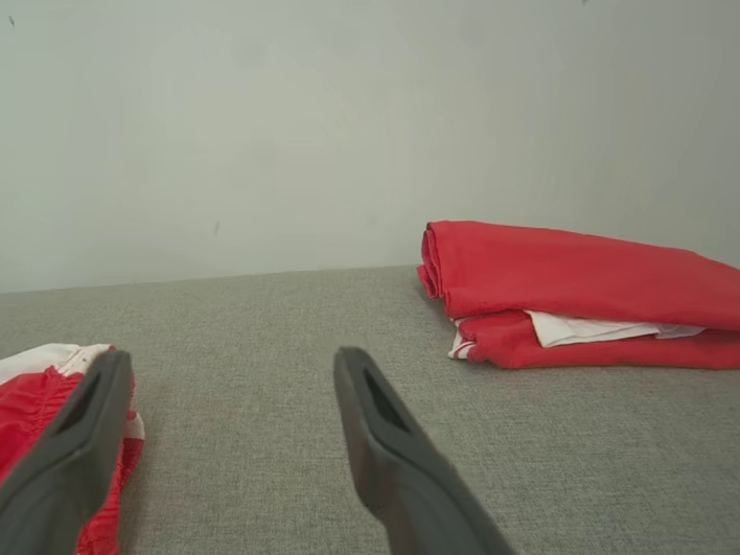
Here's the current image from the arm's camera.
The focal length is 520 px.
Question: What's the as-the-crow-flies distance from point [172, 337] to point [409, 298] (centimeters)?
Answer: 17.2 centimeters

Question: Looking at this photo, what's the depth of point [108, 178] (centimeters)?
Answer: 54.2 centimeters

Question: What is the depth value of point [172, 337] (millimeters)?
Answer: 328 millimeters

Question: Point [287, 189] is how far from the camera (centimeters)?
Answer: 57.7 centimeters

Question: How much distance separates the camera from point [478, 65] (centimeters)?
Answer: 56.3 centimeters

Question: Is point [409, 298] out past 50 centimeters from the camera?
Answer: nope

